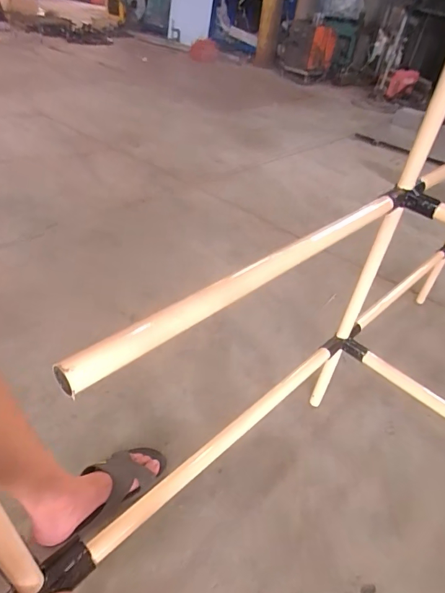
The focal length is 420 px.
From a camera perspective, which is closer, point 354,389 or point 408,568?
point 408,568

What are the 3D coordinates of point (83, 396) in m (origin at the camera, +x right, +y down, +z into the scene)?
(-0.292, 0.211, 0.882)

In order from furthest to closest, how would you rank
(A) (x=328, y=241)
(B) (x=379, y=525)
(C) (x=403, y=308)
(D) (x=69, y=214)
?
(D) (x=69, y=214) → (C) (x=403, y=308) → (B) (x=379, y=525) → (A) (x=328, y=241)

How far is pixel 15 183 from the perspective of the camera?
5.418ft

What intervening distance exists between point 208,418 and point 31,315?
0.614m

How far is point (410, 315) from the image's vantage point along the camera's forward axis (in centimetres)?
140.7

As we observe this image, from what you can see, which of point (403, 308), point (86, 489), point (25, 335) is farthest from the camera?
point (403, 308)

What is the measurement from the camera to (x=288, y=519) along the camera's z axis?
0.801 m

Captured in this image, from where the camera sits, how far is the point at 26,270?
134.1 cm

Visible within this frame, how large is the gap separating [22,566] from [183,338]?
0.714 m

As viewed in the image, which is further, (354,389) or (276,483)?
(354,389)

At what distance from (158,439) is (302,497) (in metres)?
0.323

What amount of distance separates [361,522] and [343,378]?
0.359 m

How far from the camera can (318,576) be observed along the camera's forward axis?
2.411 feet

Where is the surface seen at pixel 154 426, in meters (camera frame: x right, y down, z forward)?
(-0.153, 0.292, 0.935)

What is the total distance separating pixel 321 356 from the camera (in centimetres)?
86.2

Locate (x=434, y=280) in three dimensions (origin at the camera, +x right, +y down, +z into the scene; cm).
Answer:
(70.4, -5.5, 139.1)

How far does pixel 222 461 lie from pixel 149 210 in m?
1.254

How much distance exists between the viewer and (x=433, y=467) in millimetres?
938

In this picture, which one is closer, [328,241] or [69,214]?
[328,241]

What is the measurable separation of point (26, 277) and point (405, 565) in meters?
1.226

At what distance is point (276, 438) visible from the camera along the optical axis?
944 millimetres

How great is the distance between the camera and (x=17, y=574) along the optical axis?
43.0cm
